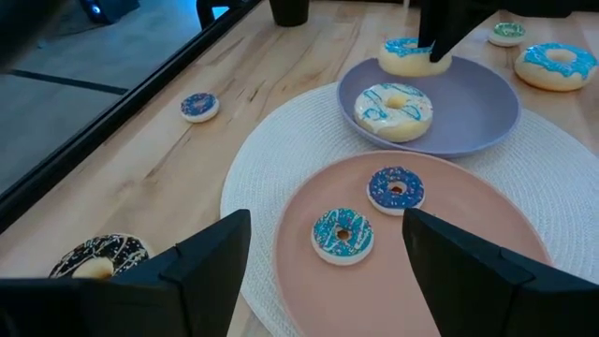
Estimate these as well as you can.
> Suppose the planner mirrors the frame horizontally. Which side, left or right, holds the small blue donut at [583, 64]?
[A] left
[B] right
[A]
> Someone facing the camera is told to glance toward the small blue donut at [583, 64]. With 12 o'clock straight ahead, should they glance nearer 3 o'clock or 9 o'clock?
[A] 3 o'clock
[B] 9 o'clock
[B]
> If a radar at the camera scanned the scene, which of the blue-iced donut at [342, 229] or the small blue donut at [583, 64] would give the longer echo delay?
[A] the blue-iced donut
[B] the small blue donut
[B]
> In photo terms, if a rope tied to the purple plate at [473, 97] is pulled leftwards, does the purple plate at [473, 97] move toward the centre or away from the centre?
[A] toward the centre
[B] away from the centre
[A]
> Which side of the photo is the purple plate at [473, 97] not on, left or right?
[A] left
[B] right
[A]
